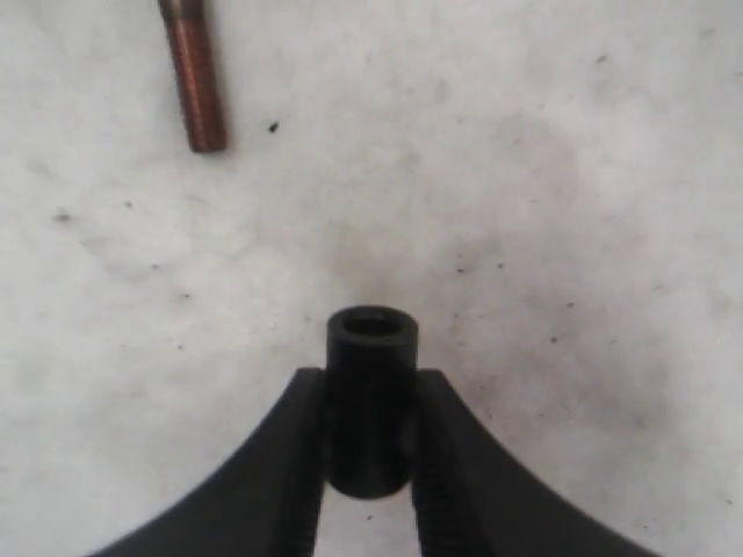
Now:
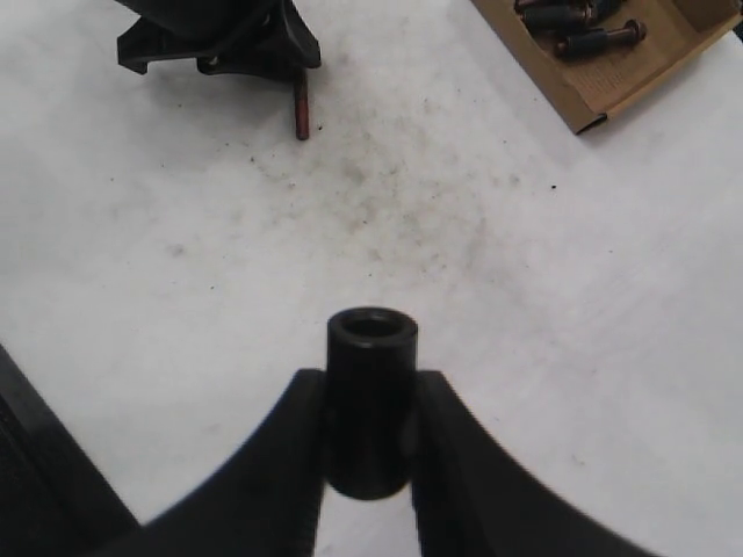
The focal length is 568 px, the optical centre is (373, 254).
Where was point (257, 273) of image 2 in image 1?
[87, 502]
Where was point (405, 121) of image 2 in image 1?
[506, 130]
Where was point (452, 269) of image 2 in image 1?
hidden
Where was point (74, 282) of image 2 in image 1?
out of view
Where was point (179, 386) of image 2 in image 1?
out of view
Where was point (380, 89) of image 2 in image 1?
[450, 30]
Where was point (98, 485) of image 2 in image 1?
out of view
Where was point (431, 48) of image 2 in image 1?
out of view
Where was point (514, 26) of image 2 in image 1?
out of view
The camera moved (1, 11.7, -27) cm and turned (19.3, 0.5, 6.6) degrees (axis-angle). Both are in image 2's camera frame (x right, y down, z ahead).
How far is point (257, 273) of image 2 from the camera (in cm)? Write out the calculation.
Same point in image 1: (87, 502)
Lens distortion: small
Without the rotation = (87, 502) rotated by (-19.3, -0.5, -6.6) degrees = (55, 829)
Parallax in y = 829 - 273 = 556 px
Pixels from centre = 829 - 254 = 575 px
Depth = (focal length * move down - pixels from centre * move ahead) / parallax = (568 * 11.7 - 575 * (-27)) / 556 = (6645.6 - (-15525)) / 556 = 22170.6 / 556 = 39.9 cm
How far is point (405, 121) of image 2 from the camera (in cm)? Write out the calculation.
Same point in image 1: (506, 130)
Lens distortion: small
Without the rotation = (506, 130) rotated by (-19.3, -0.5, -6.6) degrees = (494, 309)
Parallax in y = 309 - 121 = 188 px
Pixels from centre = 309 - 254 = 55 px
Depth = (focal length * move down - pixels from centre * move ahead) / parallax = (568 * 11.7 - 55 * (-27)) / 188 = (6645.6 - (-1485)) / 188 = 8130.6 / 188 = 43.2 cm
